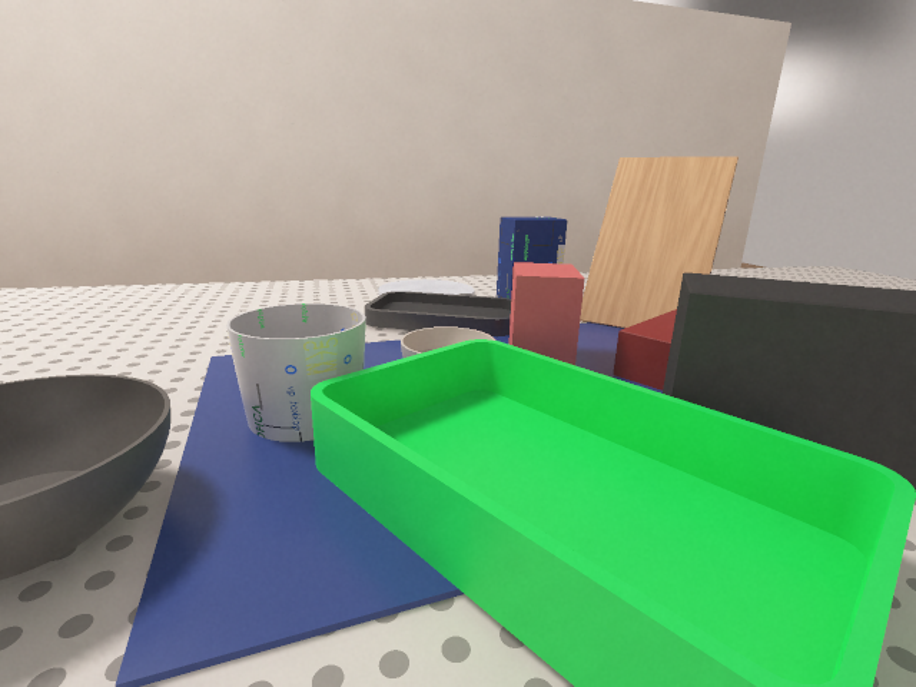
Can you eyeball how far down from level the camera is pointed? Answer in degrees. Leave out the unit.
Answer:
18
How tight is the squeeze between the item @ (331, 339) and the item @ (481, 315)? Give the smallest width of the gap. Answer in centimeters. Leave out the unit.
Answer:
12
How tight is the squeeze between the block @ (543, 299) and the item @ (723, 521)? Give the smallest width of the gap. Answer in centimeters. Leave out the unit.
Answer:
4
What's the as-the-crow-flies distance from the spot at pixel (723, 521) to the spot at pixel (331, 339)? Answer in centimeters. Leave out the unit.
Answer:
15
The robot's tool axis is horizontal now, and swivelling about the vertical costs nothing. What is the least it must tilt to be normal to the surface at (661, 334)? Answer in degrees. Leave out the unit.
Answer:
88
